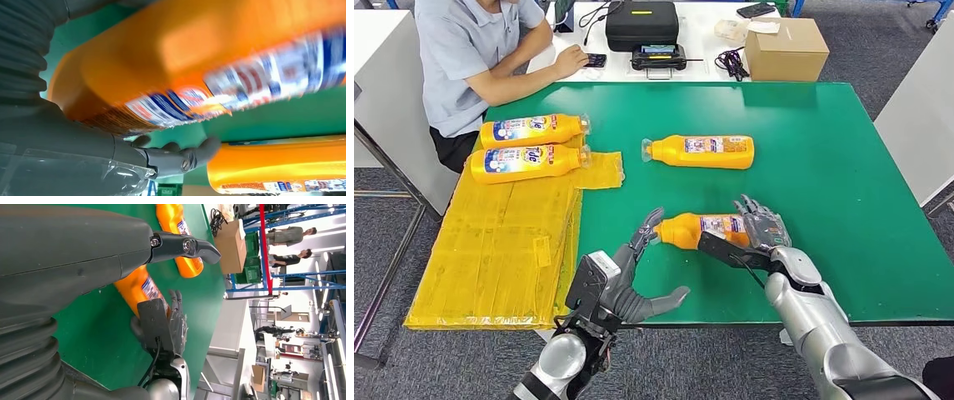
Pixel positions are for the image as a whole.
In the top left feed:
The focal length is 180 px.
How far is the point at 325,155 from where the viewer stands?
226 mm

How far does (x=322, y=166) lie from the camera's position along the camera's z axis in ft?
0.739

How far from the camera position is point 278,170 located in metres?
0.243

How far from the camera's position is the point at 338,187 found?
0.757 feet

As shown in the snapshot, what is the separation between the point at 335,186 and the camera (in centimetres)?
23.1

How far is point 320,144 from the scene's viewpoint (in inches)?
9.21

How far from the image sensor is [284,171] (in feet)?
0.790
